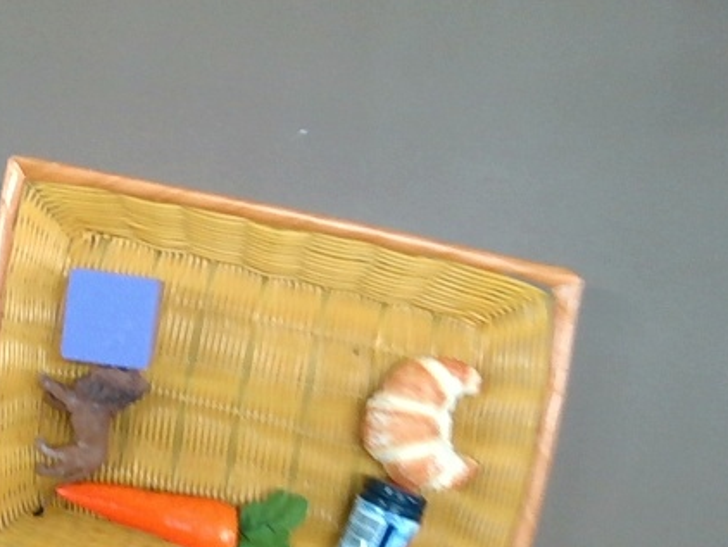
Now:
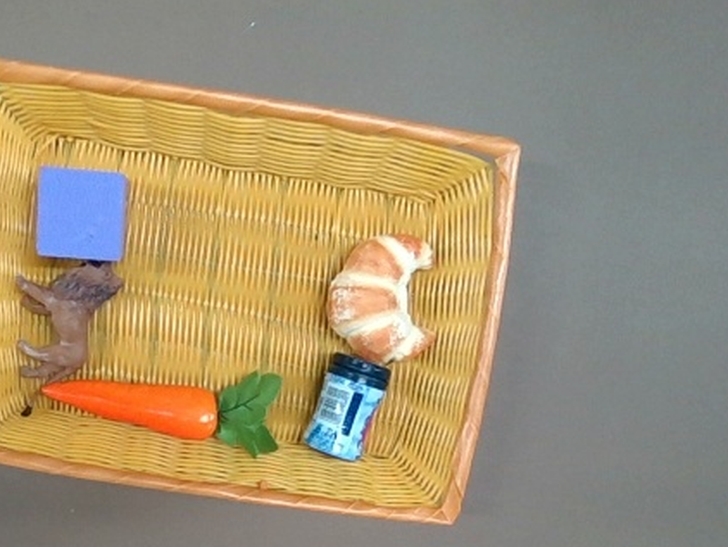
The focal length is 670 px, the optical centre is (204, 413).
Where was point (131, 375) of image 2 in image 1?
[151, 480]
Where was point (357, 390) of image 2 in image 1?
[389, 521]
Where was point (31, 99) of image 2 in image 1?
[69, 198]
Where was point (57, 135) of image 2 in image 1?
[94, 232]
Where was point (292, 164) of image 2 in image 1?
[335, 277]
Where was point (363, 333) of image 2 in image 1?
[399, 460]
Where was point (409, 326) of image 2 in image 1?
[451, 457]
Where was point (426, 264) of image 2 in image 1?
[474, 392]
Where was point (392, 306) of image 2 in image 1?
[433, 434]
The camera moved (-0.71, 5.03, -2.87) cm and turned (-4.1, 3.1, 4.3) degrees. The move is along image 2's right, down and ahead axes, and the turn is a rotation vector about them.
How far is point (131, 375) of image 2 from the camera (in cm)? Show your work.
In image 1: (151, 480)
Lens distortion: small
Without the rotation = (151, 480) rotated by (4.1, -3.1, -4.3) degrees = (118, 437)
Parallax in y = 437 - 375 = 62 px
Pixels from centre = 437 - 413 = 24 px
Depth = (focal length * move down - pixels from centre * move ahead) / parallax = (670 * 5.03 - 24 * (-2.87)) / 62 = (3370.1 - (-68.88)) / 62 = 3438.98 / 62 = 55.5 cm
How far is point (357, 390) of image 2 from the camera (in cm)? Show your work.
In image 1: (389, 521)
Lens distortion: small
Without the rotation = (389, 521) rotated by (4.1, -3.1, -4.3) degrees = (355, 459)
Parallax in y = 459 - 390 = 69 px
Pixels from centre = 459 - 413 = 46 px
Depth = (focal length * move down - pixels from centre * move ahead) / parallax = (670 * 5.03 - 46 * (-2.87)) / 69 = (3370.1 - (-132.02)) / 69 = 3502.12 / 69 = 50.8 cm
